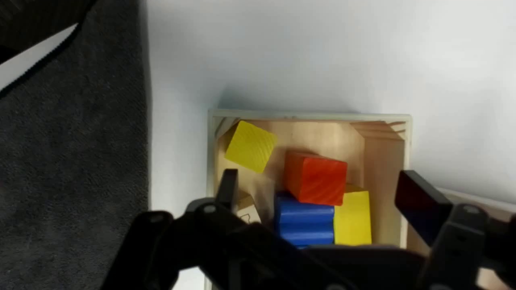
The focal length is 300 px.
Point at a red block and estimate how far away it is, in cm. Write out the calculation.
Position in the image: (314, 177)
Opposite edges: (310, 203), (317, 155)
Apparent span = √((317 - 310)² + (203 - 155)²) = 49 px
True span ≈ 3.1 cm
Depth = focal length · true span / apparent span = 300 · 3.1 / 49 = 19.0 cm
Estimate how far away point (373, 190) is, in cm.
23.2
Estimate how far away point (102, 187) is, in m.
0.223
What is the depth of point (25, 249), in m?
0.223
